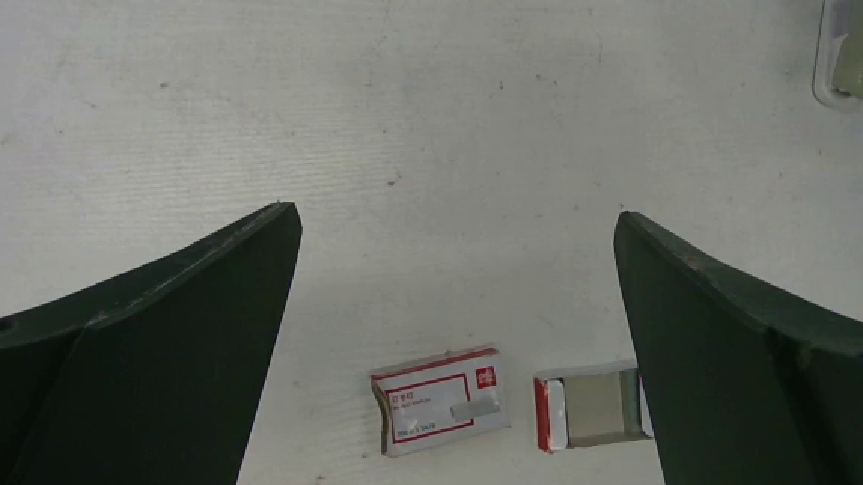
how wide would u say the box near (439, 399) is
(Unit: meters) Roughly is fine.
0.04 m
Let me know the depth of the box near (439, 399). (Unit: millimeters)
301 mm
